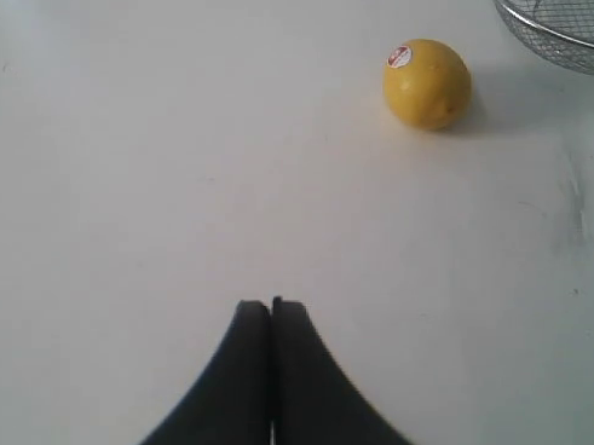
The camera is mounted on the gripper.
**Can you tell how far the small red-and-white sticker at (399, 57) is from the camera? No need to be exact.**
397 mm

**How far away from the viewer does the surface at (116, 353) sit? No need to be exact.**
352 mm

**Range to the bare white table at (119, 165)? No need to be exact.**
432 mm

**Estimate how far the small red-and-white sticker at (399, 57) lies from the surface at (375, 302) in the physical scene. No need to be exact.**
164 mm

